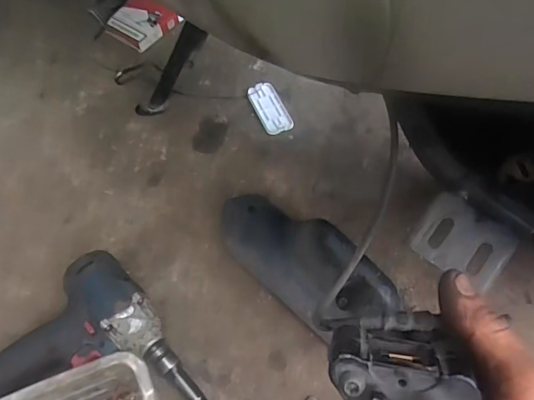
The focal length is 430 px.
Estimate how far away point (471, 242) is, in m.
0.344
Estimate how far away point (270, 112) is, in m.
0.641
